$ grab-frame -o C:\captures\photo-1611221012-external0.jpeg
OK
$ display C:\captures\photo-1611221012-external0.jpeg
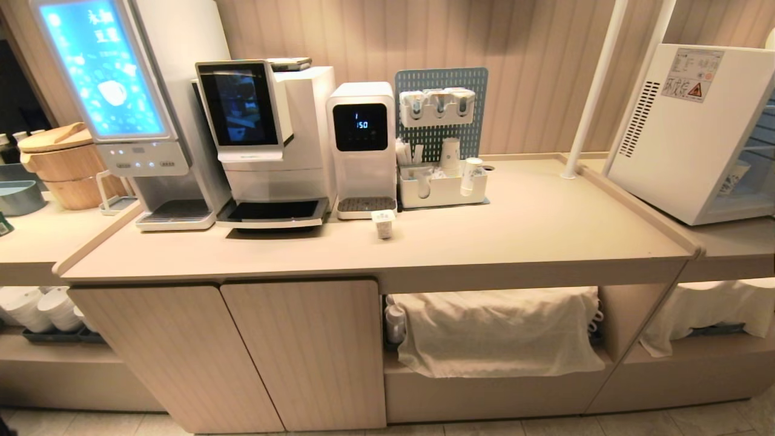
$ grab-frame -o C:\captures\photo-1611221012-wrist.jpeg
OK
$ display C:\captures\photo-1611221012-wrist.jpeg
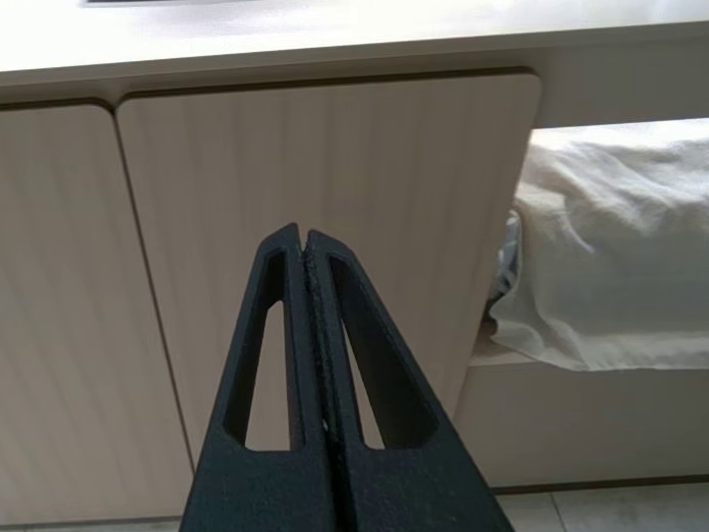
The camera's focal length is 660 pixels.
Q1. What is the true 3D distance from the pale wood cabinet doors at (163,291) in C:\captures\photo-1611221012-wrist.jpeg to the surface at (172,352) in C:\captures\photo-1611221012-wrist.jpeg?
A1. 11.3 centimeters

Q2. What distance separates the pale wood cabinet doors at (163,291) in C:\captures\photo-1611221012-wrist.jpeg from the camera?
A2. 75.5 centimeters

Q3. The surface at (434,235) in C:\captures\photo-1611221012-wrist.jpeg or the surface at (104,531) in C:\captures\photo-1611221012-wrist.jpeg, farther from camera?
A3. the surface at (104,531) in C:\captures\photo-1611221012-wrist.jpeg

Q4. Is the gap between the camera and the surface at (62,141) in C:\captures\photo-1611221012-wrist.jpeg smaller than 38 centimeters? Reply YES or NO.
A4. NO

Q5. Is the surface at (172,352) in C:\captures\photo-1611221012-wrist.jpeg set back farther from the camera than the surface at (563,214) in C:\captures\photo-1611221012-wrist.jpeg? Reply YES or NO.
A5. NO

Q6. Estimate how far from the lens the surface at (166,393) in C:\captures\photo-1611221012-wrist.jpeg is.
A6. 88.7 centimeters

